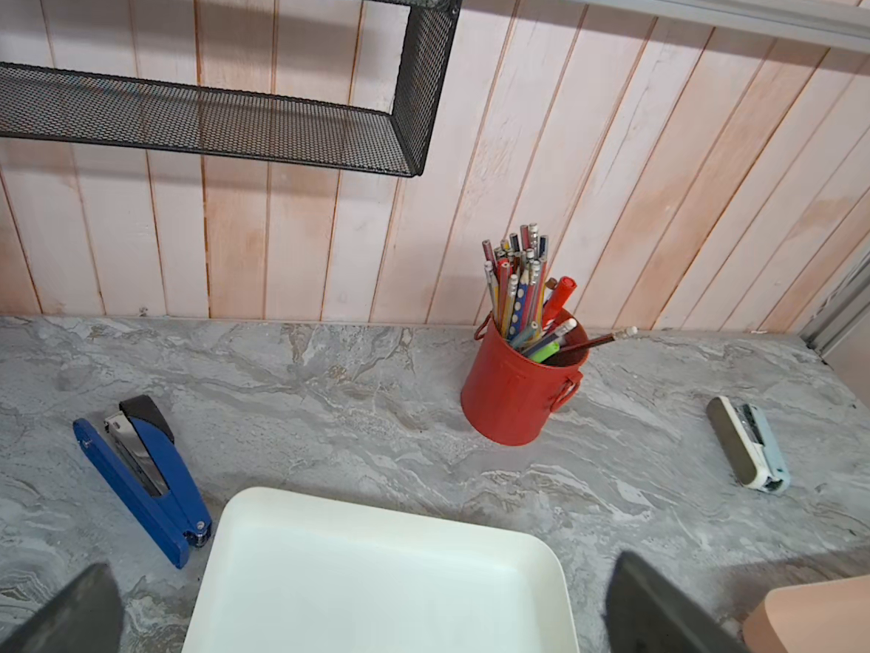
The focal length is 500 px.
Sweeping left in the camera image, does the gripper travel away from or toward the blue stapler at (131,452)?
toward
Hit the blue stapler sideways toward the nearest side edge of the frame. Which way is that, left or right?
left
